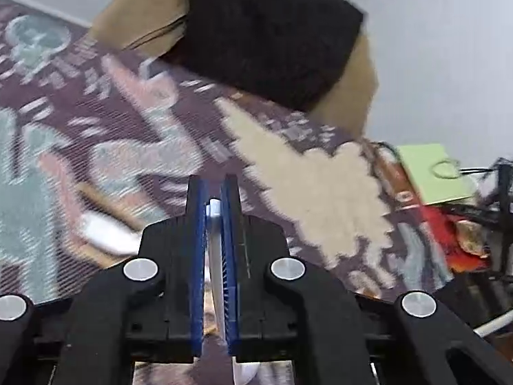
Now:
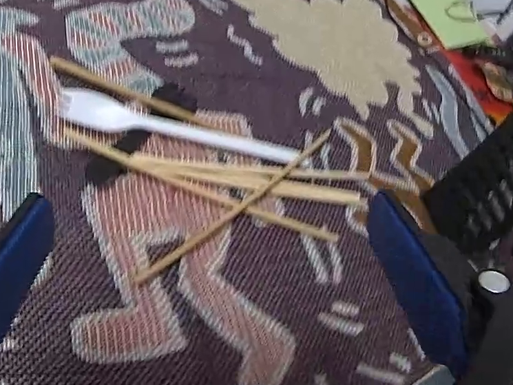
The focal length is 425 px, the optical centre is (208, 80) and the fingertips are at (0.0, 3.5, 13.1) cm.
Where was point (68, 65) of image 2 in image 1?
[90, 191]
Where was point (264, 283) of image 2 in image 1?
out of view
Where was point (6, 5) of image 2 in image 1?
[44, 123]
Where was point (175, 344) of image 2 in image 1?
out of view
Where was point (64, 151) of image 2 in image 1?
[78, 261]
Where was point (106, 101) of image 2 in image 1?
[117, 227]
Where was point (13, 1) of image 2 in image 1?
[50, 121]
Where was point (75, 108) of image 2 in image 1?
[91, 229]
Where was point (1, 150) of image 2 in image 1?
[28, 250]
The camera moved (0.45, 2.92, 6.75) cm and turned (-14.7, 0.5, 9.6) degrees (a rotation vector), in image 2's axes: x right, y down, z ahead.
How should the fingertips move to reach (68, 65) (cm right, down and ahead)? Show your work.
Same point in image 1: (90, 191)
Lens distortion: small
With the camera's turn undone = (90, 191) rotated by (14.7, -0.5, -9.6) degrees = (101, 98)
Disparity in x = 101 - 68 = 33 px
Pixels from centre = 101 - 208 = -107 px
Depth = (focal length * move right - pixels from centre * move ahead) / disparity = (425 * 0.45 - (-107) * 6.75) / 33 = (191.25 - (-722.25)) / 33 = 913.5 / 33 = 27.7 cm
Right of the camera: about -9.5 cm
Down from the camera: about -1.1 cm
From the fingertips = (right, down, depth) - fingertips = (-9.5, -1.1, 27.7) - (0.0, 3.5, 13.1) = (-9.5, -4.6, 14.6) cm
Would closing now pinch that exact spot? no
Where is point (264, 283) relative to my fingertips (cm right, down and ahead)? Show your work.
Same point in image 1: out of view, so can't triangulate
Estimated depth: about 22.5 cm
Right of the camera: about 3.2 cm
Down from the camera: about 11.8 cm
From the fingertips = (right, down, depth) - fingertips = (3.2, 11.8, 22.5) - (0.0, 3.5, 13.1) = (3.2, 8.3, 9.4) cm
Would closing now pinch that exact spot? no
